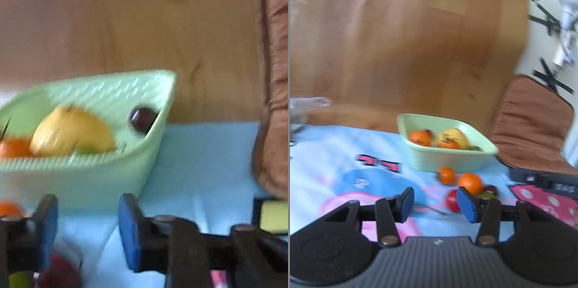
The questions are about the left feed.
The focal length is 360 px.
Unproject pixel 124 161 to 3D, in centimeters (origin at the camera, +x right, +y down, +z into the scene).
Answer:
(-1.2, 1.0, 22.0)

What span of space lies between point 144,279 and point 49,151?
0.11 m

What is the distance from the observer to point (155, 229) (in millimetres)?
107

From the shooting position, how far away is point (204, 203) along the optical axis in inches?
9.40

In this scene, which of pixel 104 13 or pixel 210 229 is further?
pixel 104 13

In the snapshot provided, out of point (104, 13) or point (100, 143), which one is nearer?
point (100, 143)

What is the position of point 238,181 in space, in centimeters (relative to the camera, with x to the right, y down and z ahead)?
(6.8, 2.7, 25.4)

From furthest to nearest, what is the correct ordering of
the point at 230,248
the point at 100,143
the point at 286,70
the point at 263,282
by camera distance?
the point at 286,70
the point at 100,143
the point at 230,248
the point at 263,282

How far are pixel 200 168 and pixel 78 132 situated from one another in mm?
98

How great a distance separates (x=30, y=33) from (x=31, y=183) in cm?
23.9

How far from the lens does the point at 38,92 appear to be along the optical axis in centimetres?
38.2

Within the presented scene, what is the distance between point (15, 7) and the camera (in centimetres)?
38.7

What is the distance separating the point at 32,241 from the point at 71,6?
1.078ft

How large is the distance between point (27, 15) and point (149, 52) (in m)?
0.15

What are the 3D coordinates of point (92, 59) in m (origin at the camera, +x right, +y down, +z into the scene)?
(-0.058, -0.096, 0.405)

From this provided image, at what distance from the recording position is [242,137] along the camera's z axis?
0.32 meters

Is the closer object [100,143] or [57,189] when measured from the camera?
[57,189]

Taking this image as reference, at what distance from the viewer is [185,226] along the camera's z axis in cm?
10.2

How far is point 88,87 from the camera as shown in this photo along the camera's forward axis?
37.3 centimetres

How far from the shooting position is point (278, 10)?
29.6cm

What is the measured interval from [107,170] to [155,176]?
0.220ft

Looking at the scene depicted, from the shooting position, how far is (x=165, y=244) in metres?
0.10

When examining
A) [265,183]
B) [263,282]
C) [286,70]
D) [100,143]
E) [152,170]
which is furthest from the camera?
[286,70]
